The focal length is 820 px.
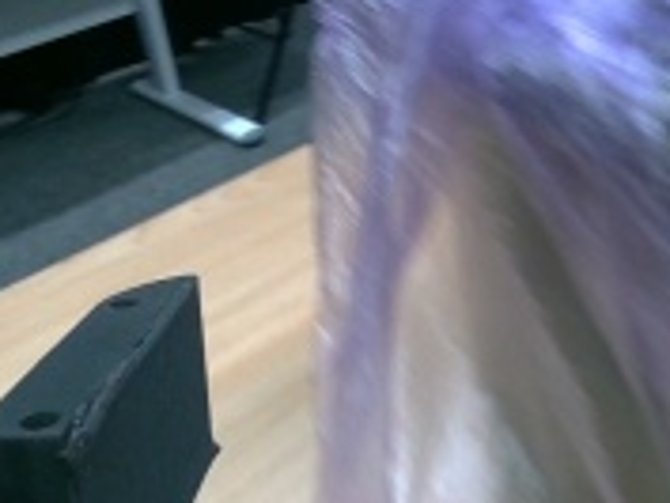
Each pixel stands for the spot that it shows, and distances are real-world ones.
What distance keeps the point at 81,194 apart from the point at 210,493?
163.7cm

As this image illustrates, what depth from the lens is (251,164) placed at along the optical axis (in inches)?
74.80

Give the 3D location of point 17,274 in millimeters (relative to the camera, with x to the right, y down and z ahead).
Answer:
(-604, 48, 1632)

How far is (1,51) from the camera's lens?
6.330 ft

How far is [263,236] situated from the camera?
1.553ft

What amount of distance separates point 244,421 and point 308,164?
0.226 metres

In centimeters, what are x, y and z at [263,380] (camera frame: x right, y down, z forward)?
(-3.2, 5.9, 37.4)

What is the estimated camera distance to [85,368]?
0.079 meters

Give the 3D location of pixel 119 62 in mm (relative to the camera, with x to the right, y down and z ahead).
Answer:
(-574, -504, 2324)

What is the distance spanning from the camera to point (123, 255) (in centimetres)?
47.3

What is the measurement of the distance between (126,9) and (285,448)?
1923 millimetres

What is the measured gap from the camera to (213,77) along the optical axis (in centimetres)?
228.9

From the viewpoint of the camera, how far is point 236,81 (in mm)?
2246

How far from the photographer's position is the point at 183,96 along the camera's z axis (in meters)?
2.154

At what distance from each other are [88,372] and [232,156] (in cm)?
189.3

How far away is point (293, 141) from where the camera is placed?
1963mm
